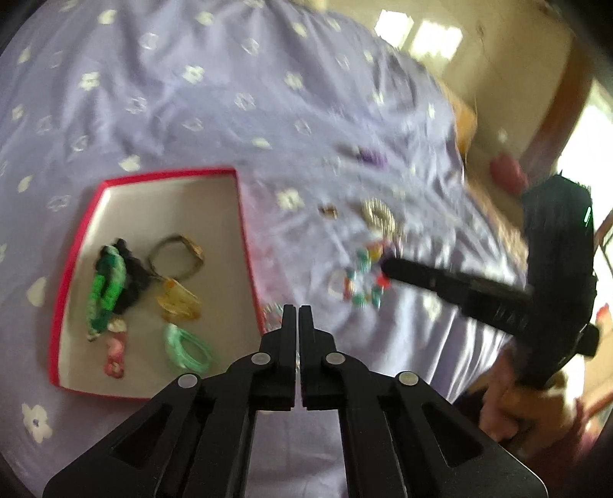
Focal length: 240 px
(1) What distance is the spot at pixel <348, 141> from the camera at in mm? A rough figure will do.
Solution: 526 millimetres
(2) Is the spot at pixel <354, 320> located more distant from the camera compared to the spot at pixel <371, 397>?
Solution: yes
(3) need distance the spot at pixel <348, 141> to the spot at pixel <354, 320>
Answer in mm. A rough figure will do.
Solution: 455 millimetres
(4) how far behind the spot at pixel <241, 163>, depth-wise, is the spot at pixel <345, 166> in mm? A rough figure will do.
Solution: 69 millimetres
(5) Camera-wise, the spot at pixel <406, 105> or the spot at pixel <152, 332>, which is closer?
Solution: the spot at pixel <152, 332>
